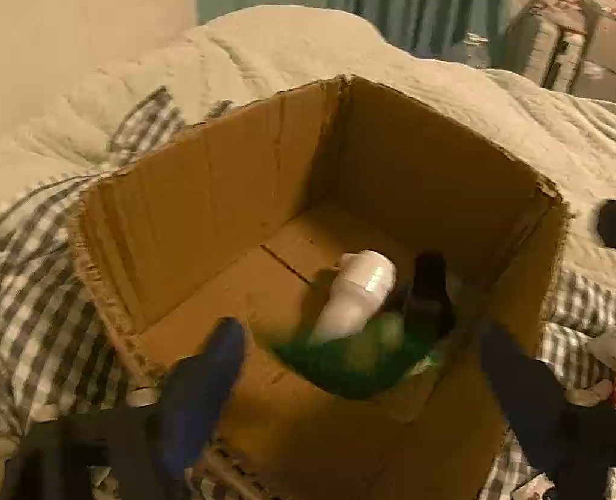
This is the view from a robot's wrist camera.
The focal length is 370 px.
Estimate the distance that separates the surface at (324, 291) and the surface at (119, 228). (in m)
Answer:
0.182
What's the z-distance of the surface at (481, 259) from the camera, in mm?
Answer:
306
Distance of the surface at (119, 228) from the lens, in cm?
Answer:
20.2
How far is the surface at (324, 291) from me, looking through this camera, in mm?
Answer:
322
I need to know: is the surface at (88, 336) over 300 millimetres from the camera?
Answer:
No
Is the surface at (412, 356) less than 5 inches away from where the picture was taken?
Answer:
No
